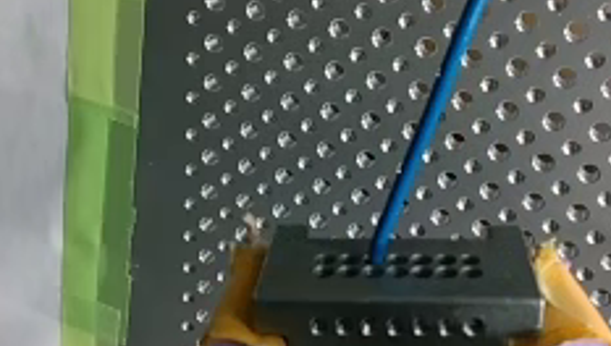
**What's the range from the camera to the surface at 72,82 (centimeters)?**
41.5 centimeters

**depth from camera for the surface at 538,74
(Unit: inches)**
12.8 inches

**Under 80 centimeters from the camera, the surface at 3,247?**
Yes

